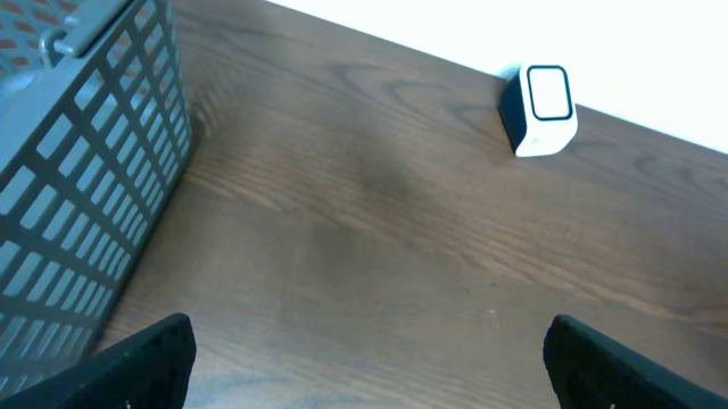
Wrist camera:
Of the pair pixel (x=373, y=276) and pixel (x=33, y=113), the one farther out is pixel (x=373, y=276).
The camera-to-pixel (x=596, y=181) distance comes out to 585 millimetres.
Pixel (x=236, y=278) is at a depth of 421 millimetres.
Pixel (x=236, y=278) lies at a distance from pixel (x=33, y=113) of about 279 millimetres.
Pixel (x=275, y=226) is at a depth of 455 millimetres.
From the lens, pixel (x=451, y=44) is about 606 millimetres away.
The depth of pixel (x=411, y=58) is 614 millimetres.
